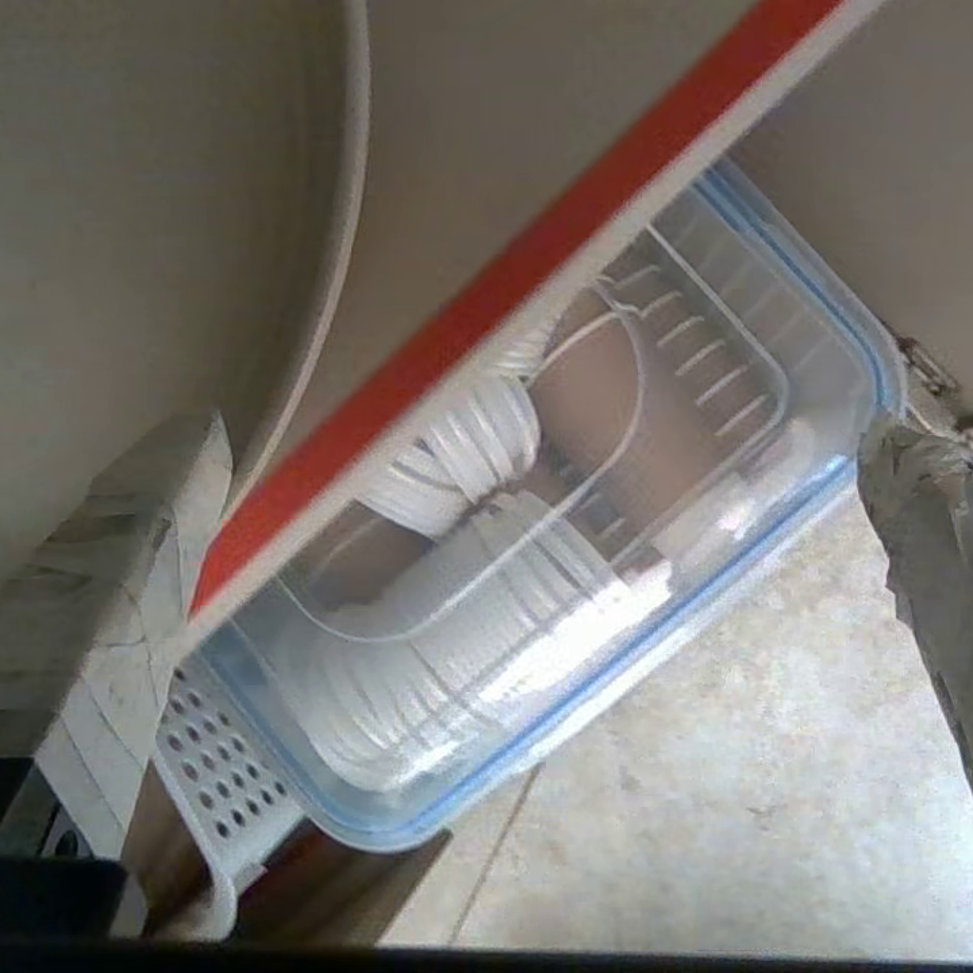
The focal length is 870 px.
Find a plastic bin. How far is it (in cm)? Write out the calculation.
Location: (531, 556)
Opposite edges: (282, 778), (835, 281)
Apparent span = √((835 − 282)² + (778 − 281)²) = 744 px
Real span ≈ 30.3 cm
Distance = focal length × real span ÷ apparent span = 870 × 30.3 ÷ 744 = 35.4 cm
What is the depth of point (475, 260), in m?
0.152
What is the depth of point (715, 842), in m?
0.632
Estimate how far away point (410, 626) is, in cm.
37.6
